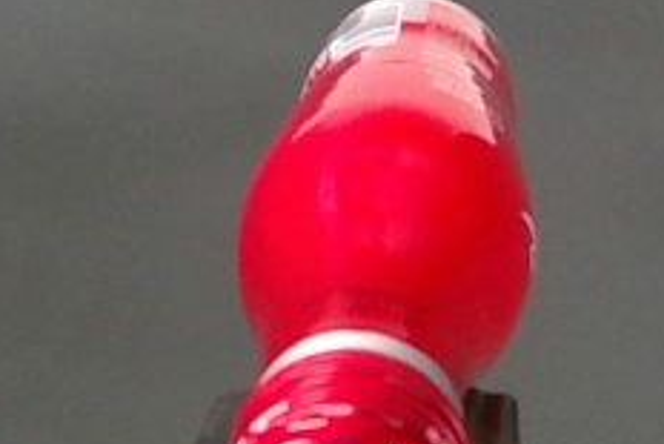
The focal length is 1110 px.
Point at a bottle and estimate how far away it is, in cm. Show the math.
Pixel: (384, 219)
Edge pixels: (243, 302), (514, 327)
Span in the image = √((514 − 243)² + (327 − 302)²) = 272 px
Physical span ≈ 4.5 cm
Depth = focal length × physical span ÷ span in the image = 1110 × 4.5 ÷ 272 = 18.4 cm
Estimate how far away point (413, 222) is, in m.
0.17
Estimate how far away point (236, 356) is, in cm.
58.5
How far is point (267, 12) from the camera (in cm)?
55.0
